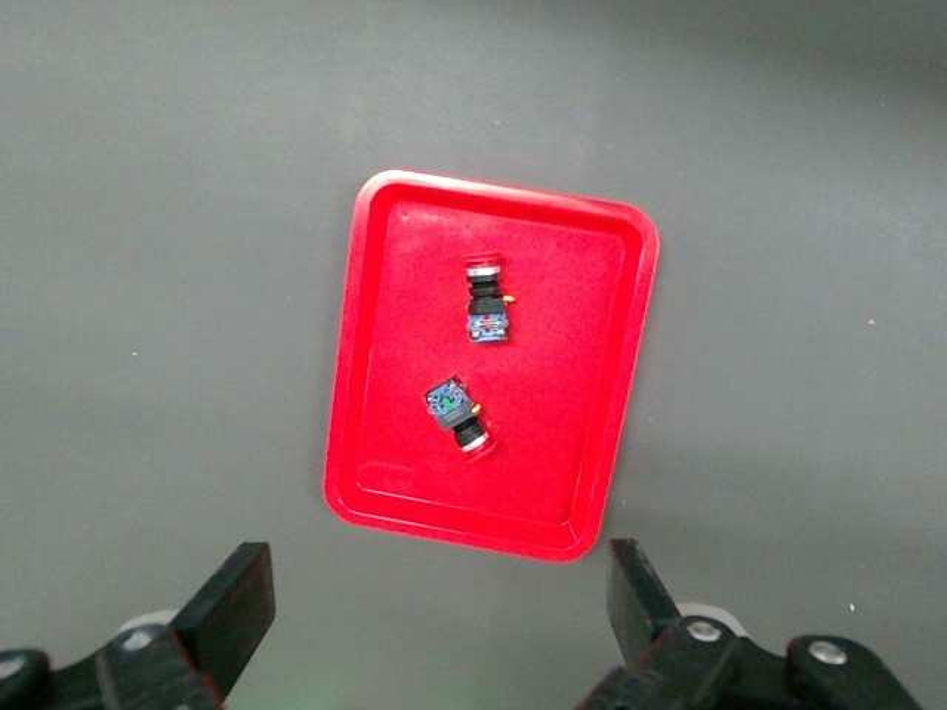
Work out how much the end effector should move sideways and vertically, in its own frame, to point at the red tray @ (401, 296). left 6.2 centimeters and up 9.0 centimeters
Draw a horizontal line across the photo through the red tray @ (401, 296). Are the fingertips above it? no
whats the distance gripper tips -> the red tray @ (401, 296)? roughly 39.7 centimeters
